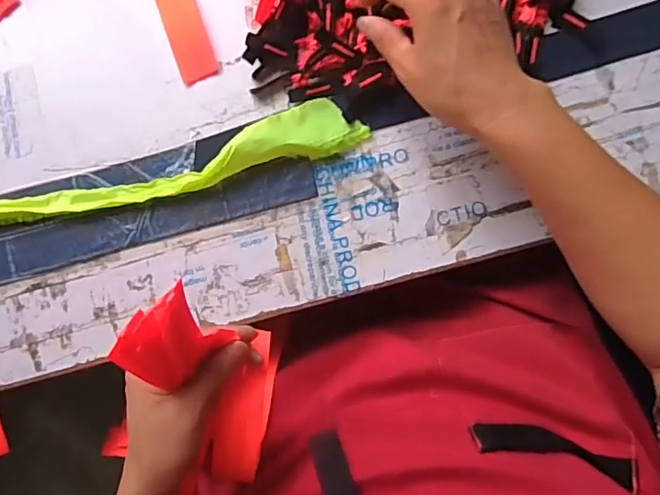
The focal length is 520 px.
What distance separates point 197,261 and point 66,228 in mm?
119

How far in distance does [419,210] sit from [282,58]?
6.84 inches

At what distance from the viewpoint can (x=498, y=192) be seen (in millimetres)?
453

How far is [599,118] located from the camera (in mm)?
462

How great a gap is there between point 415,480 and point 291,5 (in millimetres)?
391

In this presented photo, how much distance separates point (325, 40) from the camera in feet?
1.442

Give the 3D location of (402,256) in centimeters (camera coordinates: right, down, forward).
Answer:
(6.1, 0.9, 45.3)

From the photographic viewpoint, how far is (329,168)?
0.455 meters

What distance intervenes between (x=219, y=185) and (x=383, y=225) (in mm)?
146

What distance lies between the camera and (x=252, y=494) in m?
0.430

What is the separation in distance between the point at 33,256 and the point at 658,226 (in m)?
0.476

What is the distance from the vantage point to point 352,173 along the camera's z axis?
0.456m

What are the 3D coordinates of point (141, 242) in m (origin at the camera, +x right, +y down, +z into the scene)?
(-0.167, -0.004, 0.447)

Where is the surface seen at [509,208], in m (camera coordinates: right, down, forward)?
(0.149, -0.031, 0.454)

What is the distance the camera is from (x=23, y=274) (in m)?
0.442

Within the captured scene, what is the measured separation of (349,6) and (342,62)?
44 millimetres

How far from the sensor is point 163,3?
1.508ft

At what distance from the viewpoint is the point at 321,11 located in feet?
1.491
